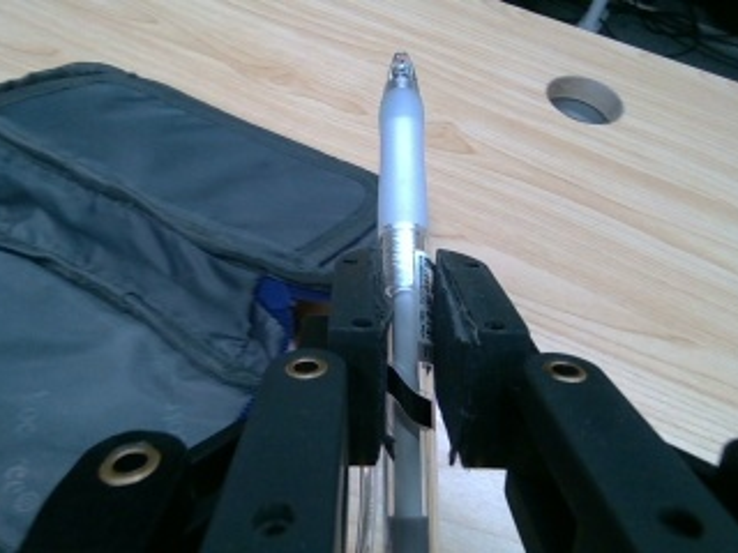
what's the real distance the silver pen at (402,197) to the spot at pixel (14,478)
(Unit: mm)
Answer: 160 mm
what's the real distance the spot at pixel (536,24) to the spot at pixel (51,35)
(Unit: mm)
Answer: 331 mm
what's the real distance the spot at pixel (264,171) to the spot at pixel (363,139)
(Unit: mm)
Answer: 76 mm
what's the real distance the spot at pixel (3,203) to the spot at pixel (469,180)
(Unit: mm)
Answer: 225 mm
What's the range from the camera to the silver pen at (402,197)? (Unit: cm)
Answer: 10.6 cm
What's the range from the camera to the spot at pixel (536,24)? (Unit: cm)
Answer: 36.8 cm
